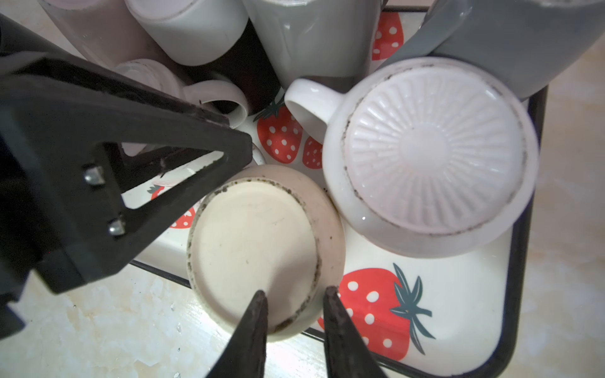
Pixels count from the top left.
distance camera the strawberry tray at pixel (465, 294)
0.158m
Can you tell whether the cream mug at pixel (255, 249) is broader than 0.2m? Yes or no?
No
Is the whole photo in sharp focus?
No, parts of it look soft, including the dark gripper parts close to the camera.
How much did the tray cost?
The photo can't show what the tray cost, so I can't tell.
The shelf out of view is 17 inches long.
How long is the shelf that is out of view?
17 inches
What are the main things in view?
Mugs, a strawberry-patterned tray and a black gripper
